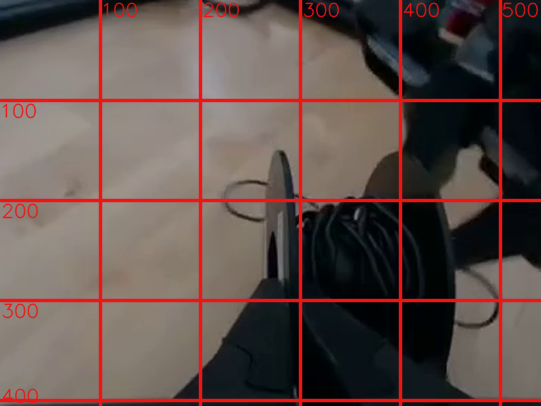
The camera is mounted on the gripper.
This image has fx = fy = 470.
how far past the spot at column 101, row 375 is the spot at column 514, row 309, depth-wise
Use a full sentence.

The spot at column 514, row 309 is farther from the camera than the spot at column 101, row 375 by 9.8 centimeters.

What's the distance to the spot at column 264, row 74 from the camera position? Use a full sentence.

The z-distance from the camera to the spot at column 264, row 74 is 42.9 centimeters.

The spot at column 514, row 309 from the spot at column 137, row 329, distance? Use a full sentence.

The actual distance between the spot at column 514, row 309 and the spot at column 137, row 329 is close to 22.0 centimeters.

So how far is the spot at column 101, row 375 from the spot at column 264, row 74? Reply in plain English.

Straight-line distance, the spot at column 101, row 375 to the spot at column 264, row 74: 31.2 centimeters.

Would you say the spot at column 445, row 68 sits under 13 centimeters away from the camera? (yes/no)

No.

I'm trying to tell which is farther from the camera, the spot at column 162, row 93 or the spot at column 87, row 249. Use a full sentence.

Given the spot at column 162, row 93 and the spot at column 87, row 249, the farther one from the lens is the spot at column 162, row 93.

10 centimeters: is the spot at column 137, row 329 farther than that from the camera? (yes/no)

Yes.

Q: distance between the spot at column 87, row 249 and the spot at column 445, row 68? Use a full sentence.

The 3D distance between the spot at column 87, row 249 and the spot at column 445, row 68 comes to 18.4 centimeters.

